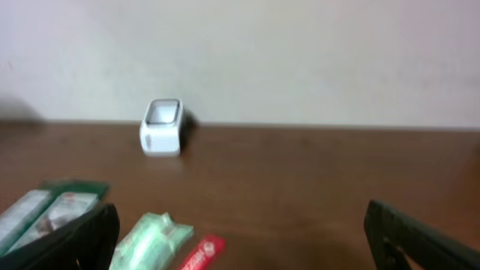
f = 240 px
How far forward must the end effector still travel before its fingertips draw level with the red packet?
A: 4.8 inches
B: 7.0 inches
=> B
How much up-down offset separates the red packet from the TCP's approach line in the tool frame?
A: 8.7 inches down
B: 8.7 inches up
=> A
Sideways distance, fingertips to the red packet?
A: 1.6 inches to the left
B: 1.6 inches to the right
=> A
